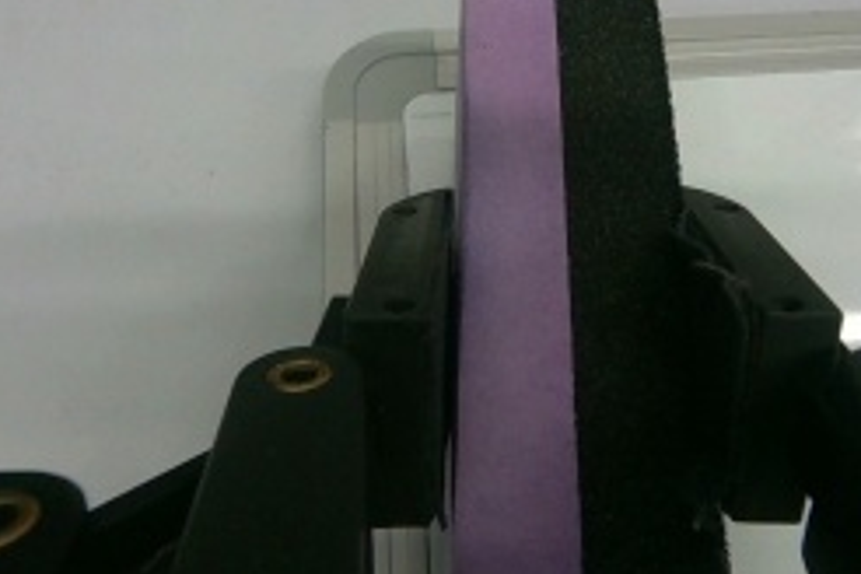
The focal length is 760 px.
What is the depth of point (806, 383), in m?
0.068
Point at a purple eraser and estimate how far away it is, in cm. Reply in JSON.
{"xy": [516, 523], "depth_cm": 6.8}
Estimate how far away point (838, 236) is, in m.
0.156
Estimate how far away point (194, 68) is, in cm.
18.5
